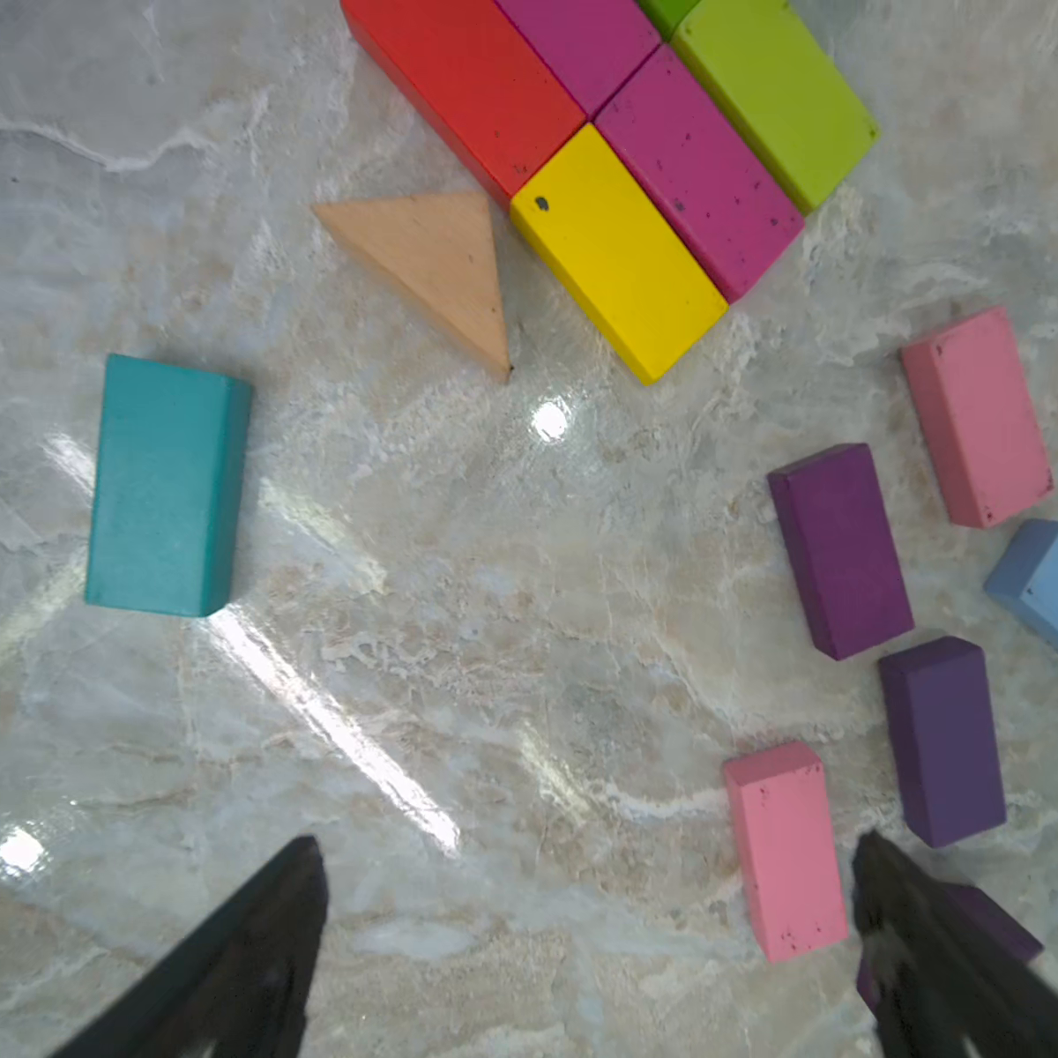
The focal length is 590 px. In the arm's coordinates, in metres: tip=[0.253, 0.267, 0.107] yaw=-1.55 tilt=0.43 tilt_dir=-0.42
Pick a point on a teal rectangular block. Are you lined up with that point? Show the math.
Teal rectangular block: at (174, 413)
Spot straight below the gripper: (545, 674)
Offset right in the image ≈ -0.096 m
Offset up in the image ≈ 0.073 m
Image right, in the arm's axes = (cos(yaw), sin(yaw)) = (cos(-1.55), sin(-1.55)) = (0.021, -1.000)
Image up, in the arm's axes = (-sin(yaw), cos(yaw)) = (1.000, 0.021)
Move = offset right × image right + offset up × image up = -0.096 × (0.021, -1.000) + 0.073 × (1.000, 0.021) = (0.071, 0.098) m
Target = tip + move = (0.253, 0.267) + (0.071, 0.098) = (0.324, 0.365) m
Length of the move = √(0.071² + 0.098²) = 0.121 m
Lined up (within 0.02 m)? 0.121 ≥ 0.02, so no
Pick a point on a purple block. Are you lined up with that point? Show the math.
Purple block: at (826, 494)
Spot straight below the gripper: (545, 674)
Offset right in the image ≈ 0.085 m
Offset up in the image ≈ 0.054 m
Image right, in the arm's axes = (cos(yaw), sin(yaw)) = (cos(-1.55), sin(-1.55)) = (0.021, -1.000)
Image up, in the arm's axes = (-sin(yaw), cos(yaw)) = (1.000, 0.021)
Move = offset right × image right + offset up × image up = 0.085 × (0.021, -1.000) + 0.054 × (1.000, 0.021) = (0.056, -0.084) m
Target = tip + move = (0.253, 0.267) + (0.056, -0.084) = (0.309, 0.183) m
Length of the move = √(0.056² + (-0.084)²) = 0.101 m
Lined up (within 0.02 m)? 0.101 ≥ 0.02, so no
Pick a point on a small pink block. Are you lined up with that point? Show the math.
Small pink block: at (967, 383)
Spot straight below the gripper: (545, 674)
Offset right in the image ≈ 0.132 m
Offset up in the image ≈ 0.087 m
Image right, in the arm's axes = (cos(yaw), sin(yaw)) = (cos(-1.55), sin(-1.55)) = (0.021, -1.000)
Image up, in the arm's axes = (-sin(yaw), cos(yaw)) = (1.000, 0.021)
Move = offset right × image right + offset up × image up = 0.132 × (0.021, -1.000) + 0.087 × (1.000, 0.021) = (0.090, -0.130) m
Target = tip + move = (0.253, 0.267) + (0.090, -0.130) = (0.343, 0.137) m
Length of the move = √(0.090² + (-0.130)²) = 0.158 m
Lined up (within 0.02 m)? 0.158 ≥ 0.02, so no
